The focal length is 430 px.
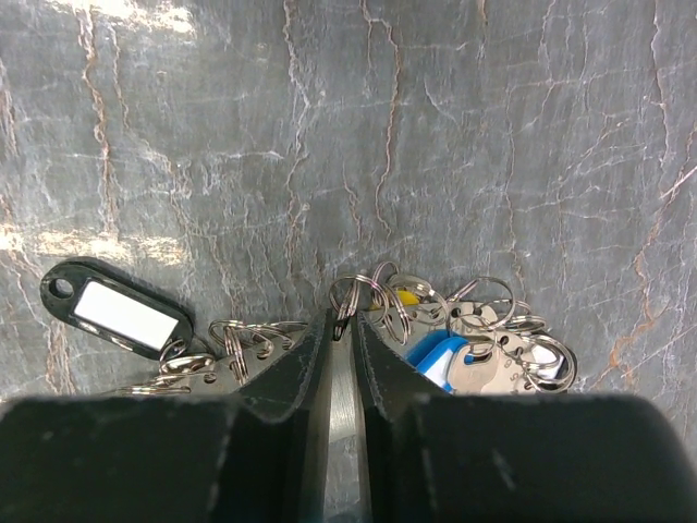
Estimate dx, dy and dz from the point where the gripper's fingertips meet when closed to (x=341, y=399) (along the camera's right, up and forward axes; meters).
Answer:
(0.000, -0.034, 0.022)

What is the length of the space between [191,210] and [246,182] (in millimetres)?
20

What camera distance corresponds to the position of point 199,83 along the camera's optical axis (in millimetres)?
129

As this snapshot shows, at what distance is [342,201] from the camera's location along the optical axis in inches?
5.89

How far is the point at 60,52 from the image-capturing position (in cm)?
11.8

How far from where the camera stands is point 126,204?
133 mm

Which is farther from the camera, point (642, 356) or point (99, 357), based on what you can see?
point (642, 356)

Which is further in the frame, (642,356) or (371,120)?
(642,356)

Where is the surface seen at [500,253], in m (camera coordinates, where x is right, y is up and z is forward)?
(0.062, 0.004, 0.172)

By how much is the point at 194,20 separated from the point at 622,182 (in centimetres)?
17.4

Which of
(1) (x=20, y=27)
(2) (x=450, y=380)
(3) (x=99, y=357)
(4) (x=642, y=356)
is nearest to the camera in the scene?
(1) (x=20, y=27)

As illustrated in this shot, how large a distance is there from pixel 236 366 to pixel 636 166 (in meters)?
0.181

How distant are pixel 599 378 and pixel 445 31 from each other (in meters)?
0.174

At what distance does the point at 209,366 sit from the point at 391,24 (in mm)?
131

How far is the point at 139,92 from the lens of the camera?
0.411ft

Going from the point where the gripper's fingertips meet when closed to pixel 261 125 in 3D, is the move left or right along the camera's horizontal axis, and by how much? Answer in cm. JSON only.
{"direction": "left", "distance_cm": 2.5}

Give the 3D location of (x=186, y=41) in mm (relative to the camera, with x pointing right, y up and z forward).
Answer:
(-47, 65, 125)

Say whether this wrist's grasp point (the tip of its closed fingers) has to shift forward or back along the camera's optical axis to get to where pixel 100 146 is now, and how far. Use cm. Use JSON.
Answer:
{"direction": "back", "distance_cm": 2.3}

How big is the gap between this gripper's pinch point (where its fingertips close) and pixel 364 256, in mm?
26

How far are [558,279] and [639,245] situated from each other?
0.044 meters

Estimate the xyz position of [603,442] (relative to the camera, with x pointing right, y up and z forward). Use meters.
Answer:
(0.020, -0.014, 0.032)

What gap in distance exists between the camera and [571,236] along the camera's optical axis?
17.9 cm

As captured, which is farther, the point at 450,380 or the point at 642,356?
the point at 642,356

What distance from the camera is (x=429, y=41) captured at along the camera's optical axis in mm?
142

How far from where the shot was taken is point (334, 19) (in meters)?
0.133

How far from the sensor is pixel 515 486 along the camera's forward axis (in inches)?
1.26

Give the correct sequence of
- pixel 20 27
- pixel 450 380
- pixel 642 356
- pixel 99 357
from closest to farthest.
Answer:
1. pixel 20 27
2. pixel 99 357
3. pixel 450 380
4. pixel 642 356
